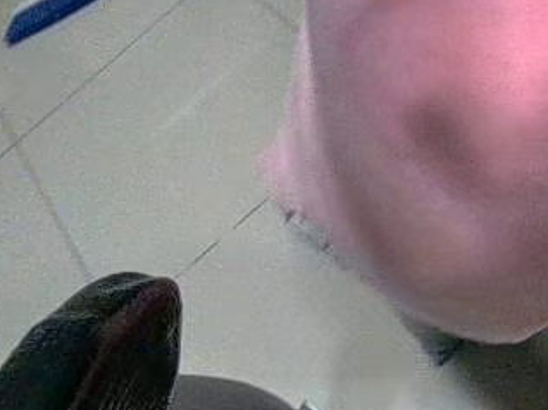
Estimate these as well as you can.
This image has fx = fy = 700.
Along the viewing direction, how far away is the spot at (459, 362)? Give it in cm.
86.2
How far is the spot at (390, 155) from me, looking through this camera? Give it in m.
0.326
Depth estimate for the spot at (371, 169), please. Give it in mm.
344
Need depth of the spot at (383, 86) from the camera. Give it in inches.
11.9
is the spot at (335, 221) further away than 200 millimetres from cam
Yes
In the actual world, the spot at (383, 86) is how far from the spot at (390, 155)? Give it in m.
0.038
